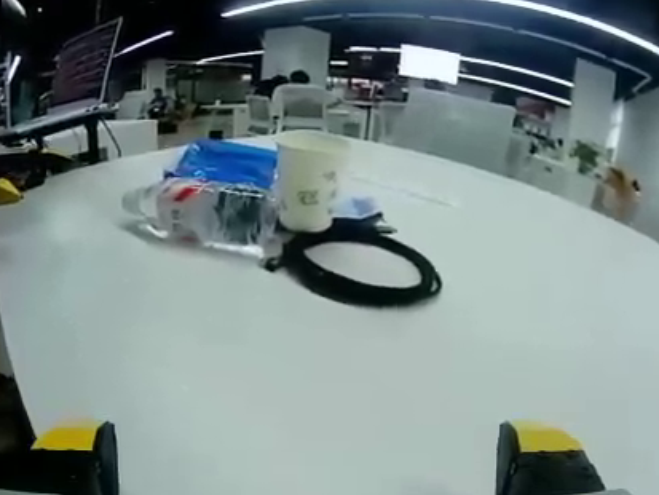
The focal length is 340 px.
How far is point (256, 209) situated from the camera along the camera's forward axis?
11.77 inches

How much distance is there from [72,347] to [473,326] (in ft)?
0.952

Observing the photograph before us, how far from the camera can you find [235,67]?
474.8 centimetres

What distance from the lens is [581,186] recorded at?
214.9 centimetres

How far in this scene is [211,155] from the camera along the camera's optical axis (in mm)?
384

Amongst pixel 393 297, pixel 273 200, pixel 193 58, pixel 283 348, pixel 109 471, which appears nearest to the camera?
pixel 109 471

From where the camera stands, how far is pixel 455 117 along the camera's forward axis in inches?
45.33

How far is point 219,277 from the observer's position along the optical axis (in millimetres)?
268

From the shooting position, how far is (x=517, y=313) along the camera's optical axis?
0.892 ft

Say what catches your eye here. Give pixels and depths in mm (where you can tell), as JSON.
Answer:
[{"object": "bag", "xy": [225, 162], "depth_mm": 381}, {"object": "paper cup", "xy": [310, 181], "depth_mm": 293}, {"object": "bottle", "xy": [198, 217], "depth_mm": 298}, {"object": "black coiled cable", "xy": [359, 264]}]

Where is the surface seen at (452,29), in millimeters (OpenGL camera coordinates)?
(1754, 3037, -3791)

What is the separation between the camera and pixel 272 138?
101.7 cm

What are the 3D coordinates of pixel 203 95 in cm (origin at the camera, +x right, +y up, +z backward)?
(-196.7, 252.2, -485.1)

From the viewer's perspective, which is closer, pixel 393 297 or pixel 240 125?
pixel 393 297

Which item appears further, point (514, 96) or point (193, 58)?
point (193, 58)

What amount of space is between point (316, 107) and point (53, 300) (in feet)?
10.504

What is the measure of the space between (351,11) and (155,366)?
16.374ft

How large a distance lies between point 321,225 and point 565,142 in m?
5.475
